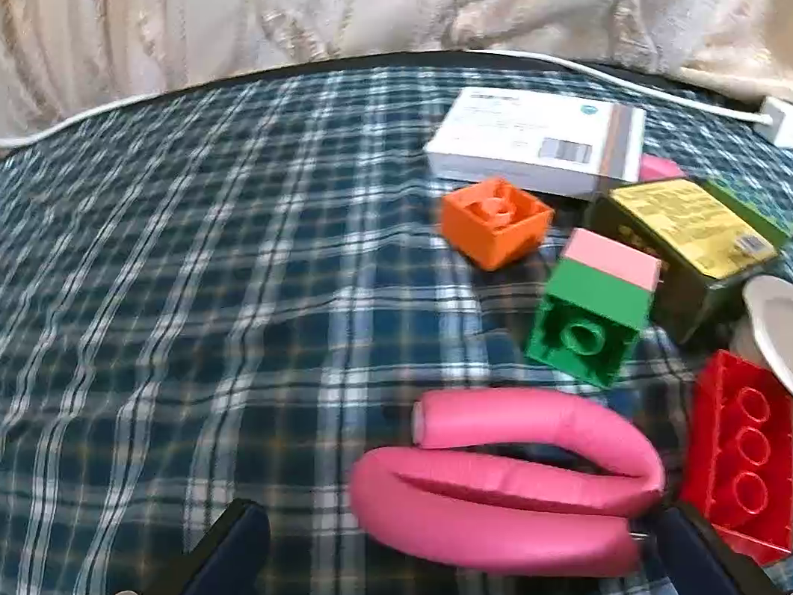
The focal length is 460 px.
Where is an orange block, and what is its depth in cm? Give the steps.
Pixel: (495, 220)
Endpoints: (442, 196), (538, 249)
Size in pixels = sqrt((538 - 442)^2 + (249 - 196)^2) = 110 px
Real size ≈ 4.3 cm
Distance = focal length * real size / size in pixels = 460 * 4.3 / 110 = 18.0 cm
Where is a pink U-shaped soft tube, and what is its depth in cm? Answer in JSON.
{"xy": [504, 488], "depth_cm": 10.9}
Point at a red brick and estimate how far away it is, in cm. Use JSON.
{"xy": [744, 452], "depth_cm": 12.1}
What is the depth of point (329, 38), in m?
0.34
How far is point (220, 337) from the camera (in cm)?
15.2
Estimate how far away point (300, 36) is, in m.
0.33
